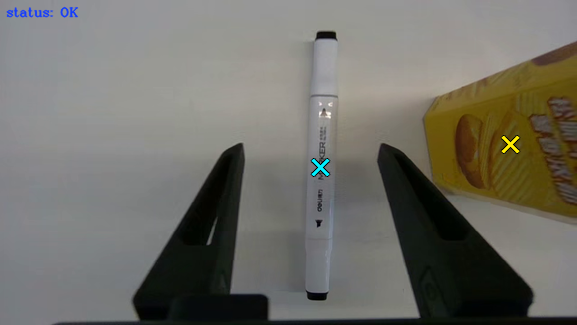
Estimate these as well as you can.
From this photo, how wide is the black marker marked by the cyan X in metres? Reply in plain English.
0.016m

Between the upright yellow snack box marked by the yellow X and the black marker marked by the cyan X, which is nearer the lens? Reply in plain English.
That's the upright yellow snack box.

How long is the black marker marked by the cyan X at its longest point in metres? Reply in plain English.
Around 0.163m long.

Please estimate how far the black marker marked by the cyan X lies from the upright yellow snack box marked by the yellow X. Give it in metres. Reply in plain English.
0.091m

